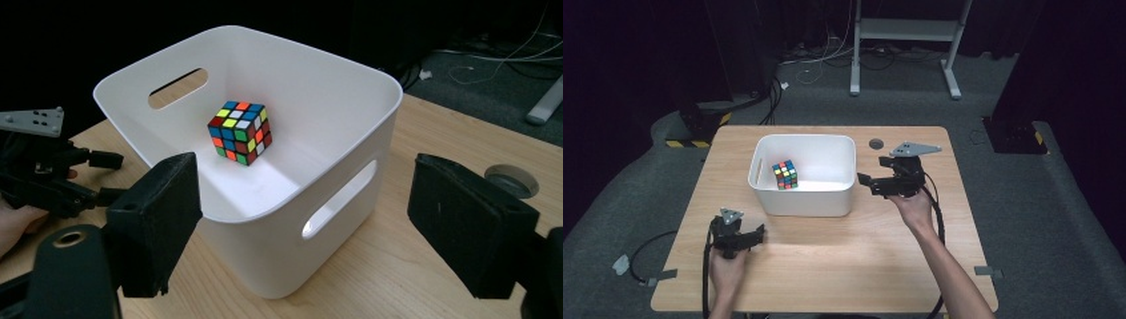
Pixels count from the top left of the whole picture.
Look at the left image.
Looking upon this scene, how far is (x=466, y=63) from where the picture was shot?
5.357 ft

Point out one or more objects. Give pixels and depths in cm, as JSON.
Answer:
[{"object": "cube", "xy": [240, 131], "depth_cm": 34.8}]

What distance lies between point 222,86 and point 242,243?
11.09 inches

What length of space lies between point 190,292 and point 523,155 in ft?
1.333

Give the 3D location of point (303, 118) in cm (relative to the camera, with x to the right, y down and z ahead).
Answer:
(2.6, -5.0, 35.2)

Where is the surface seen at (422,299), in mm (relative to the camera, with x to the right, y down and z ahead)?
(122, 122, 251)

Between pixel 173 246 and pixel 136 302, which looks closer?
pixel 173 246

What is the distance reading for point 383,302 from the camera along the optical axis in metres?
0.253

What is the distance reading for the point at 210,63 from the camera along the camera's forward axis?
1.233ft

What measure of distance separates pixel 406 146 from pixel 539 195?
0.144 meters

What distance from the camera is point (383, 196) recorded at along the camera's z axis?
0.330 metres

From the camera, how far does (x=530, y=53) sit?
160.8 centimetres

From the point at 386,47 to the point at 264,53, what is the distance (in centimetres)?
128.4

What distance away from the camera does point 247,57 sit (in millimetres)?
367

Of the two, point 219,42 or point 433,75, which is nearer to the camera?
point 219,42

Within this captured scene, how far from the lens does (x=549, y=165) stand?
0.330m

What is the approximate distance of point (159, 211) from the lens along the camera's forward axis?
70 millimetres
